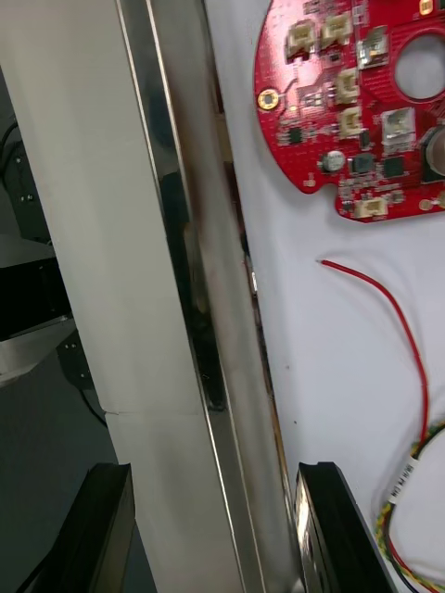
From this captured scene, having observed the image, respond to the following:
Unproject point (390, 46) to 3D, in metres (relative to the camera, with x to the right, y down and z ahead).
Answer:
(0.055, -0.078, 0.113)

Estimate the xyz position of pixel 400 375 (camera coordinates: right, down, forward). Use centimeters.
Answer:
(7.5, 3.2, 14.6)

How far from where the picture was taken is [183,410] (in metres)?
0.185

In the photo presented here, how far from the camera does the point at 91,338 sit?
0.189 metres

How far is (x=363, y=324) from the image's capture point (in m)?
0.144

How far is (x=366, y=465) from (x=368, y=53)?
0.521ft

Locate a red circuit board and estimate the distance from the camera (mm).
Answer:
(356, 103), 117 mm

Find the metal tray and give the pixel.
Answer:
[185, 242]

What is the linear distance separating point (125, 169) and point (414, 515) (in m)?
0.198

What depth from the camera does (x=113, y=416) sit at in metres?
0.199

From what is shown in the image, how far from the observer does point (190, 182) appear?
0.123 metres

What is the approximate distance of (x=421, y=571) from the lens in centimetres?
16.6

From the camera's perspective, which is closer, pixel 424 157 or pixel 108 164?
pixel 424 157

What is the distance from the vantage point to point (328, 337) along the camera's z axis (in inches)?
5.90

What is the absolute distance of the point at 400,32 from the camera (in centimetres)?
11.2

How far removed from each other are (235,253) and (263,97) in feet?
0.178

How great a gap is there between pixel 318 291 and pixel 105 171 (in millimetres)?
106

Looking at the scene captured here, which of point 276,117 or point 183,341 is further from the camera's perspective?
point 183,341

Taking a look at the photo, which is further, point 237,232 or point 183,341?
point 183,341
